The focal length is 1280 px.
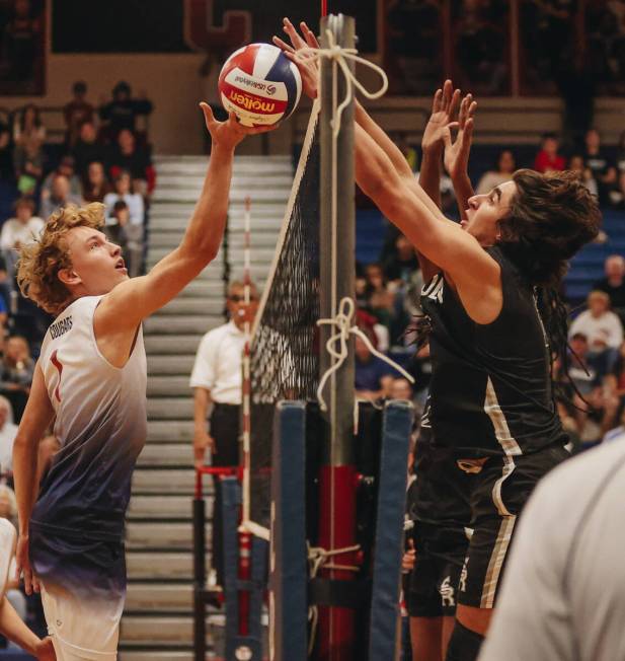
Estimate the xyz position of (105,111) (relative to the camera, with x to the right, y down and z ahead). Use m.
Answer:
(-3.25, -3.45, 20.12)

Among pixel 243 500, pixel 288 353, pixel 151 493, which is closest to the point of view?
pixel 288 353

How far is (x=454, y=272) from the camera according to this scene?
410cm

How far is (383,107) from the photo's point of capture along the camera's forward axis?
885 inches

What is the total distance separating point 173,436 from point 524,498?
10253 mm

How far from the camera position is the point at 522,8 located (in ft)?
75.4

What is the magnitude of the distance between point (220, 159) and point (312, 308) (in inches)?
28.9

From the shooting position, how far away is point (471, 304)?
4227 millimetres

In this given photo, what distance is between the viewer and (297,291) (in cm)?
518

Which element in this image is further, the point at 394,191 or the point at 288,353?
the point at 288,353

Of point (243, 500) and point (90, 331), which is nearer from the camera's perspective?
point (90, 331)

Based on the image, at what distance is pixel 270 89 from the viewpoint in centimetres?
445

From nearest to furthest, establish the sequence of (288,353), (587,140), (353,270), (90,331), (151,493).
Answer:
1. (353,270)
2. (90,331)
3. (288,353)
4. (151,493)
5. (587,140)

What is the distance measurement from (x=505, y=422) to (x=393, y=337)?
10.2m

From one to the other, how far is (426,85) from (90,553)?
752 inches

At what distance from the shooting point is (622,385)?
1374 cm

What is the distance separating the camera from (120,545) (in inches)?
184

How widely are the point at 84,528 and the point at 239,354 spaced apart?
664 cm

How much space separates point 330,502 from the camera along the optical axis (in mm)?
3678

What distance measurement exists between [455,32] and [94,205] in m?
19.0

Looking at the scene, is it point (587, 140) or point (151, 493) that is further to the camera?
point (587, 140)

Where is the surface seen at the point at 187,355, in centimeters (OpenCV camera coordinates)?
(-152, 30, 1556)

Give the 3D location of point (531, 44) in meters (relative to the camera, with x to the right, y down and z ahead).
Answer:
(3.89, -5.08, 22.70)
